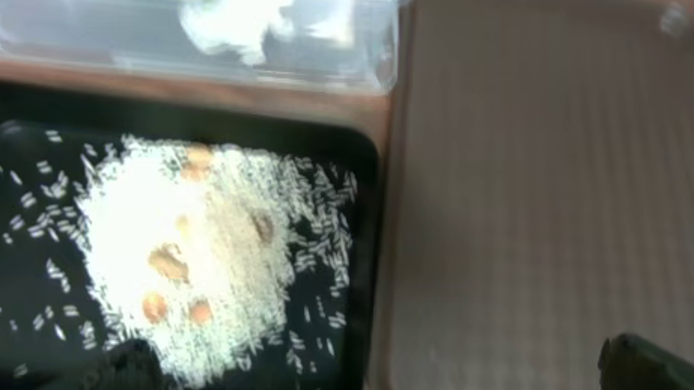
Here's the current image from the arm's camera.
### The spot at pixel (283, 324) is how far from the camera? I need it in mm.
313mm

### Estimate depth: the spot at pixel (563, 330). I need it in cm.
33.0cm

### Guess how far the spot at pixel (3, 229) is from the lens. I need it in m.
0.319m

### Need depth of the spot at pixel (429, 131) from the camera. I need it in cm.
38.3cm

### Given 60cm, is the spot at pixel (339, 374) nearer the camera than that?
yes

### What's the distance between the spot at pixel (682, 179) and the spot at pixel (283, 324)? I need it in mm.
344mm

